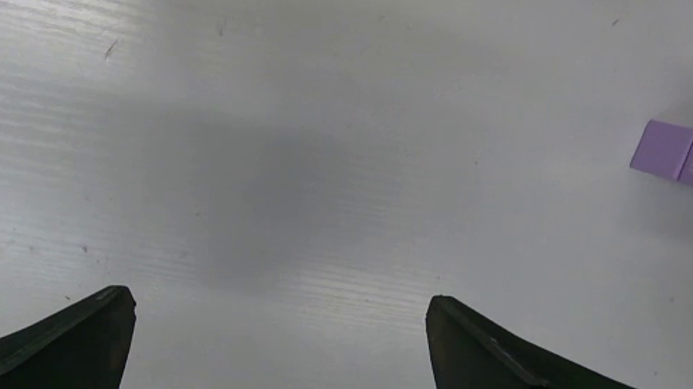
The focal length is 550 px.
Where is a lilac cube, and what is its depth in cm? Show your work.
Pixel: (662, 148)
Edges: (653, 173), (673, 125)
Size in the image = √((673 - 653)² + (173 - 125)²) = 52 px
Physical size ≈ 2.9 cm
Depth = focal length · physical size / size in the image = 550 · 2.9 / 52 = 30.7 cm
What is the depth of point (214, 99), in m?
0.265
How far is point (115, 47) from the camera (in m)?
0.247
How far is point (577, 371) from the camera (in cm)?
9.2
